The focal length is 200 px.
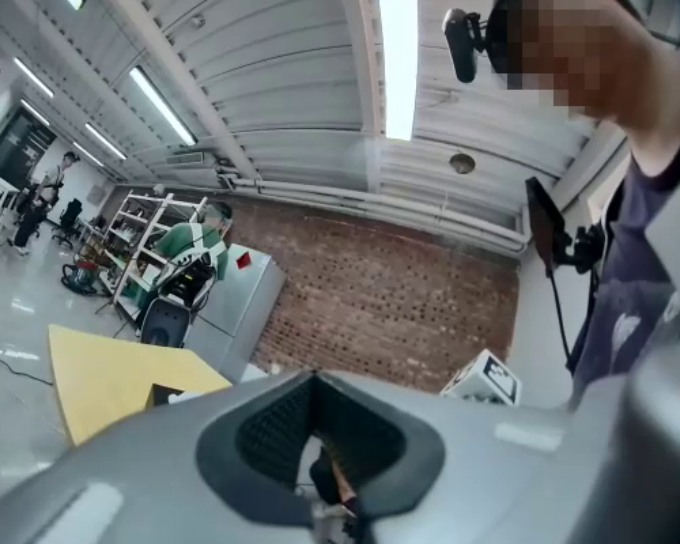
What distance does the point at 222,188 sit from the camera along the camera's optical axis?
2940mm

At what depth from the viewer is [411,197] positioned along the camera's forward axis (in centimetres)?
244.5

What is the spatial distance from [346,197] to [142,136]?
413.9 cm

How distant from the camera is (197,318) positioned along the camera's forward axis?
167.3cm

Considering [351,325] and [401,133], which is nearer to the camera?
[401,133]

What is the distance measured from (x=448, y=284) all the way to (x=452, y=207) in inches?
38.13

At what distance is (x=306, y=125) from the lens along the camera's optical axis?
1876 mm

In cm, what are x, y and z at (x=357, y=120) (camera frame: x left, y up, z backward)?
(-19.8, 141.5, -168.0)

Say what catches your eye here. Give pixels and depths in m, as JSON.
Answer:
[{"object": "box", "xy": [169, 396], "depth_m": 0.311}]

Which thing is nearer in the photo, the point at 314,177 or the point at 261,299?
the point at 261,299

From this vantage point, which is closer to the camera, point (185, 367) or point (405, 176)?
point (185, 367)

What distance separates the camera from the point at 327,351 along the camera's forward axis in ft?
6.78

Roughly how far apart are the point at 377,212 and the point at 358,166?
0.59 meters

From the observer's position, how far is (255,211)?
2.83 metres

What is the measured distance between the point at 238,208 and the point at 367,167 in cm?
209.7

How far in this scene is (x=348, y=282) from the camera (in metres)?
2.29

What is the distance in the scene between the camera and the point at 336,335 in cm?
211.3

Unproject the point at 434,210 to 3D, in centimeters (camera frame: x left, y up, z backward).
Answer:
(-95.9, 61.3, -197.5)
